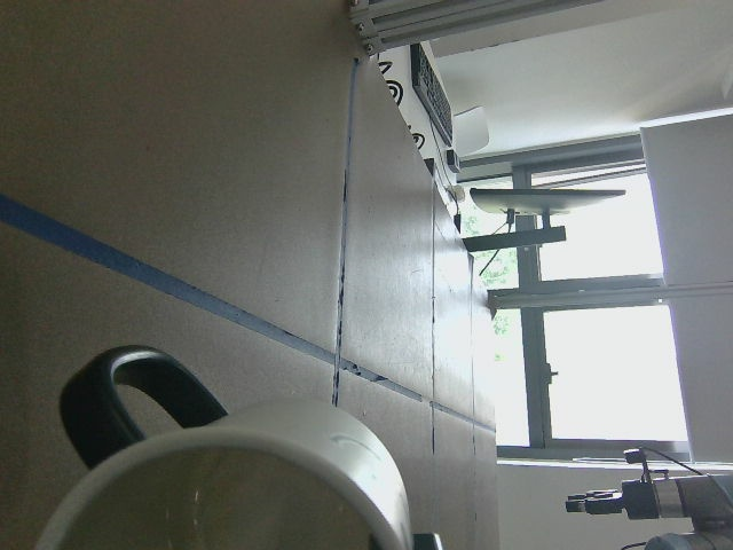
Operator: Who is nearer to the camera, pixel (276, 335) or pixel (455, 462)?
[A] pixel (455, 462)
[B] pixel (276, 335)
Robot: B
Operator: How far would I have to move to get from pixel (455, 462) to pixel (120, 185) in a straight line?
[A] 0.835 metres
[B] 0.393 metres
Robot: A
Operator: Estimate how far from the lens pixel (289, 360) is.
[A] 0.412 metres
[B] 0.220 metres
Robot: A
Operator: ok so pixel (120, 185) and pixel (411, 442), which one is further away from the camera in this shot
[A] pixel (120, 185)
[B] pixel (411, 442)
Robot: B
